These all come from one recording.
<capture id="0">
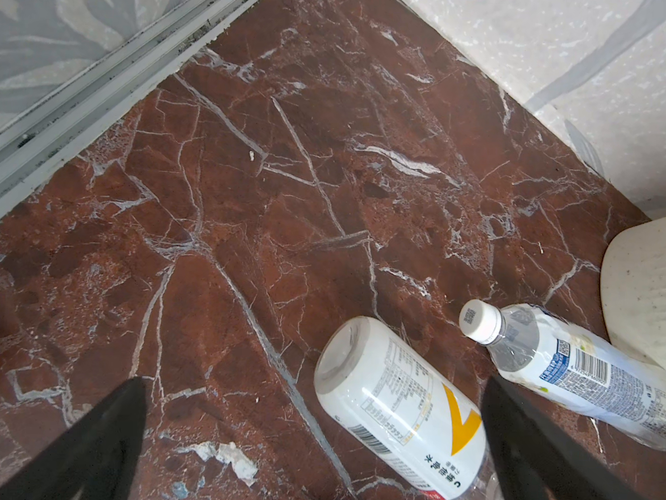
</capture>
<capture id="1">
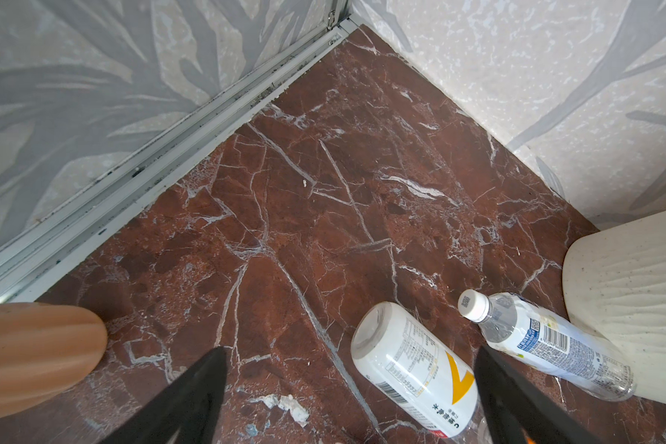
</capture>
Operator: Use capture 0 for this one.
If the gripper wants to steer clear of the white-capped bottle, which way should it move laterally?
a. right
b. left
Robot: b
